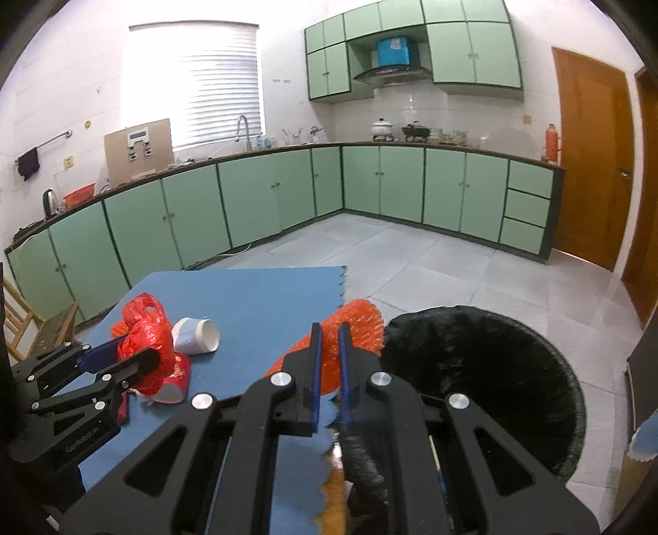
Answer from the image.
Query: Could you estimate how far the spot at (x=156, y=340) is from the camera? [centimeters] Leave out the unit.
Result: 14
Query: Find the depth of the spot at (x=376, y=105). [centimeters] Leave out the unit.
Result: 234
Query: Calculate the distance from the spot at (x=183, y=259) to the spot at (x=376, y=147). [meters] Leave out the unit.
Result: 1.87
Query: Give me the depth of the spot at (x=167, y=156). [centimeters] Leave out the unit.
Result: 140
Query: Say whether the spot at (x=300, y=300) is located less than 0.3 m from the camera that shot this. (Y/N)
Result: N.
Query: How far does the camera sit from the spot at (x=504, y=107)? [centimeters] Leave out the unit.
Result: 148
